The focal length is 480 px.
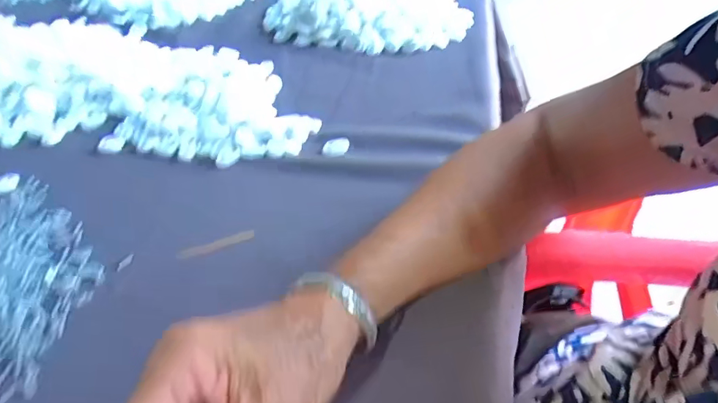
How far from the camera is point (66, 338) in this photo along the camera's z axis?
1.012ft

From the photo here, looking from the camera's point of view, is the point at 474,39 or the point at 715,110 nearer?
the point at 715,110

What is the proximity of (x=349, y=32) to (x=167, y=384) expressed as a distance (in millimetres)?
478

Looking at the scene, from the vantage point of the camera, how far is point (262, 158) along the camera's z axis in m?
0.425

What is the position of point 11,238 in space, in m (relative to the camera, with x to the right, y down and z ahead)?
(-0.267, 0.028, 0.368)

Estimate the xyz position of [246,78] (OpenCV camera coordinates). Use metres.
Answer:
(-0.121, -0.132, 0.512)

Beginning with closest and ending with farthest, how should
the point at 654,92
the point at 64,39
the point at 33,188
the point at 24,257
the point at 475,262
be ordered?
the point at 654,92 < the point at 475,262 < the point at 24,257 < the point at 33,188 < the point at 64,39

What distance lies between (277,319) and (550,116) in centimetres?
23.1

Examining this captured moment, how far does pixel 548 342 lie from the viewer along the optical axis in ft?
1.178

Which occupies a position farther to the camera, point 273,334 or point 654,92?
point 654,92

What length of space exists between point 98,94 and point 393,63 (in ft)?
1.055

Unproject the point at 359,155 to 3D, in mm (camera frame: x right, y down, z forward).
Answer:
(0, -41, 423)

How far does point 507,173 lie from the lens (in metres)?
0.313

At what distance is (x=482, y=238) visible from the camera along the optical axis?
309 millimetres

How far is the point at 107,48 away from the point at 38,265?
1.109ft

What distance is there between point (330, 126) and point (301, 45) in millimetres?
180

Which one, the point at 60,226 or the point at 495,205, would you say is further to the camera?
the point at 60,226

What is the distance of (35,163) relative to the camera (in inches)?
17.37

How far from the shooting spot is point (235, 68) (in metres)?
0.529

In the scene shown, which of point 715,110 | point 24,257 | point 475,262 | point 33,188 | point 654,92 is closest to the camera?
point 715,110

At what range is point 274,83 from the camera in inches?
20.16

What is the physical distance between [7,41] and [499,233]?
579mm

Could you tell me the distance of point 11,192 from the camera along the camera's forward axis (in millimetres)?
410
